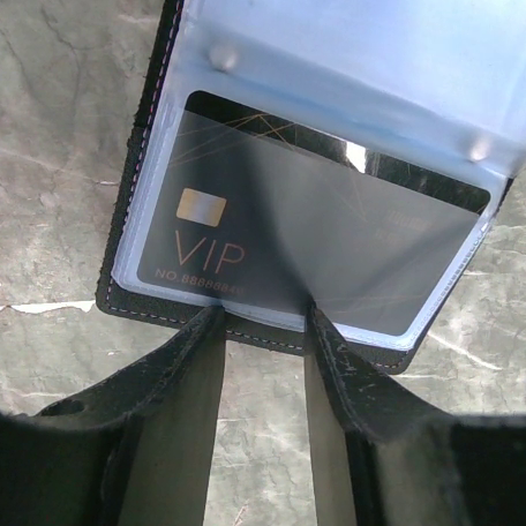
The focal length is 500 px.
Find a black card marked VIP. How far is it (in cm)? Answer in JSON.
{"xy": [287, 227], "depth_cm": 13.4}
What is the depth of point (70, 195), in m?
0.13
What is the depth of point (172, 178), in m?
0.12
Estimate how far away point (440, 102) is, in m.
0.12
